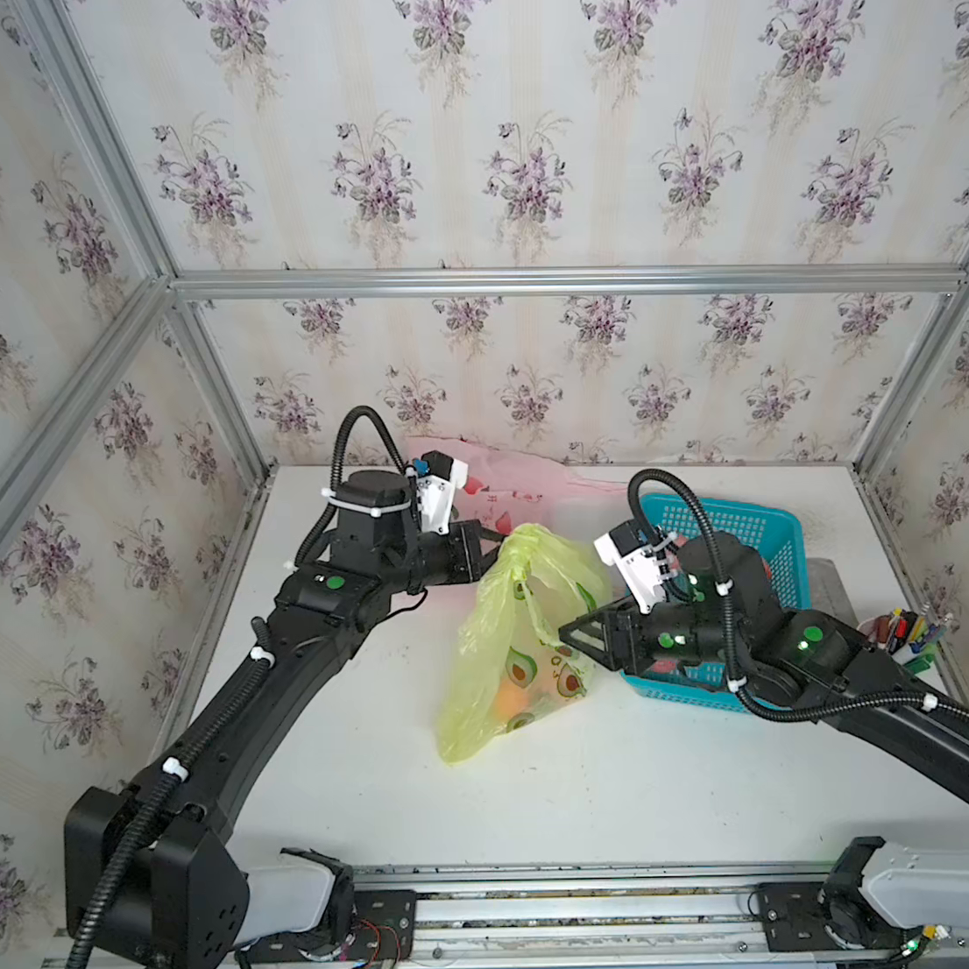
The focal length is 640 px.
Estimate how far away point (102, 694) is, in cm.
82.9
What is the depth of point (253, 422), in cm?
116.0
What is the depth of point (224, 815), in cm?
43.4
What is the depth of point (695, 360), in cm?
110.5
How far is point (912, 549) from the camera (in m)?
1.148
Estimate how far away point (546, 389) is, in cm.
113.9
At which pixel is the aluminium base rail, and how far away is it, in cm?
(550, 956), 72.9 cm
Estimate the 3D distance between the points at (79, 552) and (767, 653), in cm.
81.1
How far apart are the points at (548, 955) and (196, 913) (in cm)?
46.3
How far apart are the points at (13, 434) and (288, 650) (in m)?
0.470
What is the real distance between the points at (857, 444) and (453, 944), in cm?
108.3
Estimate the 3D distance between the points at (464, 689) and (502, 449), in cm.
57.3
